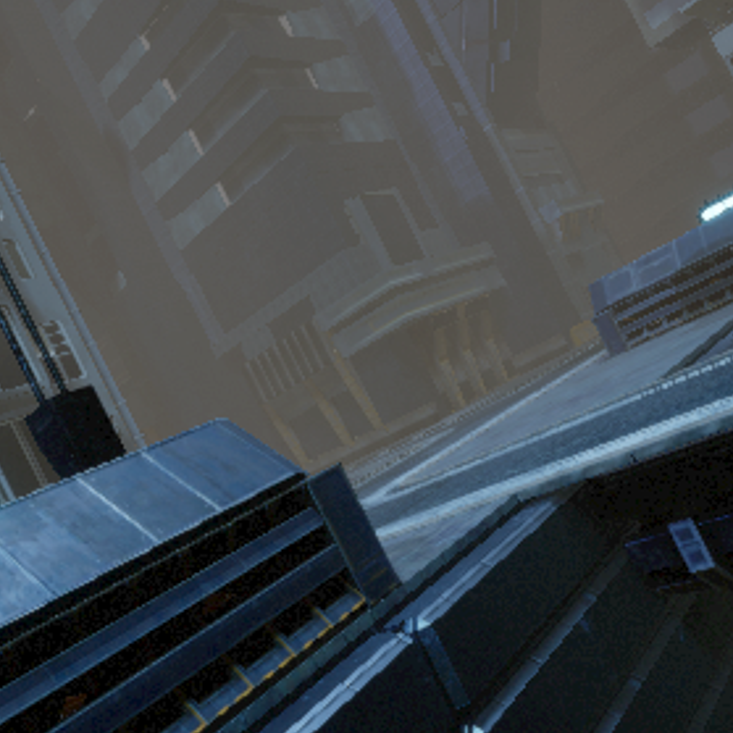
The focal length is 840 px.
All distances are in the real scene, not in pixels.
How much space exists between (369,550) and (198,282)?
3699 centimetres

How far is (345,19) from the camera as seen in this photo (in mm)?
45935

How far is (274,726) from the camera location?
5350 millimetres

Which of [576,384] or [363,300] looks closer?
[576,384]

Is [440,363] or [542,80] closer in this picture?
[440,363]

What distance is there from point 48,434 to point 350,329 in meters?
29.5

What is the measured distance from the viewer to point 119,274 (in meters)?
41.3

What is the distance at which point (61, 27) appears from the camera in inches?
1697

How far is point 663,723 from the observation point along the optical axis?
8.61 meters

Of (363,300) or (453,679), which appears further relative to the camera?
(363,300)

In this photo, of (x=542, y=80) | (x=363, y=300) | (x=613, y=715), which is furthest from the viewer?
(x=542, y=80)

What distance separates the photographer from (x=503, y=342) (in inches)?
1758

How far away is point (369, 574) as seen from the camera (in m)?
6.93

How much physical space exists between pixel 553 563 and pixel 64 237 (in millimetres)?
38553

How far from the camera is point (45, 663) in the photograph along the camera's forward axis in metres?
4.52

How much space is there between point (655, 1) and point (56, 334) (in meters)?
38.0

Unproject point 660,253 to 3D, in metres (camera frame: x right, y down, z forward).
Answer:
(7.07, -2.59, 23.53)

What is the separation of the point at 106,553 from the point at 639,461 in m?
5.77

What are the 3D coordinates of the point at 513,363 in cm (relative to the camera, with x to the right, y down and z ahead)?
(691, 21, 4456)

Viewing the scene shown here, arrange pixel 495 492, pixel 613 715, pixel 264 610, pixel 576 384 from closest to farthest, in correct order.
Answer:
pixel 264 610
pixel 613 715
pixel 495 492
pixel 576 384

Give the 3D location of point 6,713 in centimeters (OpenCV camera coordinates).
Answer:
(-198, 192, 417)

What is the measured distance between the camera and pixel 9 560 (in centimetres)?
492

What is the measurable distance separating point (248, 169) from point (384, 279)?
9.49 meters
